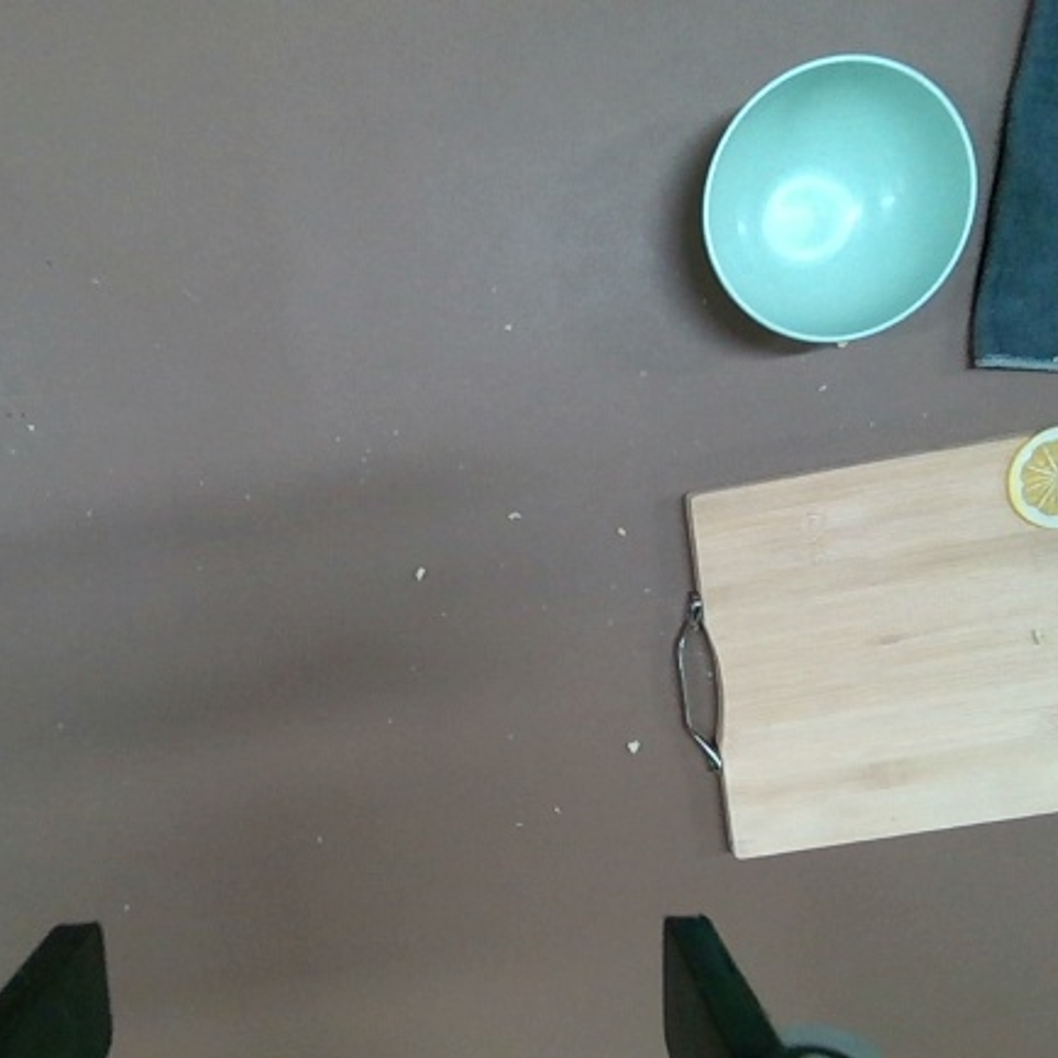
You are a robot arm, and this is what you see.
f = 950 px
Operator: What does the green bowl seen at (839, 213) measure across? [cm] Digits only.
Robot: 13.1
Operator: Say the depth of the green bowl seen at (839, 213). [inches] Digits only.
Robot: 19.8
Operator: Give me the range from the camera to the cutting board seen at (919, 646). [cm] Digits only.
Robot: 56.0
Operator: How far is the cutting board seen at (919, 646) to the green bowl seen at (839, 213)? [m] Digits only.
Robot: 0.252
